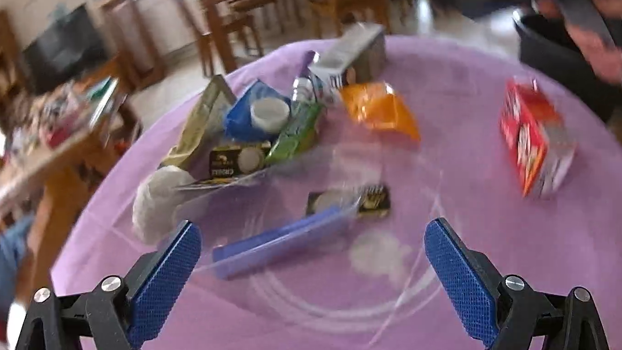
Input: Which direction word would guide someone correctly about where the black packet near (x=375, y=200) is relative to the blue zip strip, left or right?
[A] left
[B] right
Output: B
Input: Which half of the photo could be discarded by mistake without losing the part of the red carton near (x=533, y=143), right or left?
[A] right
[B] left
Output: B
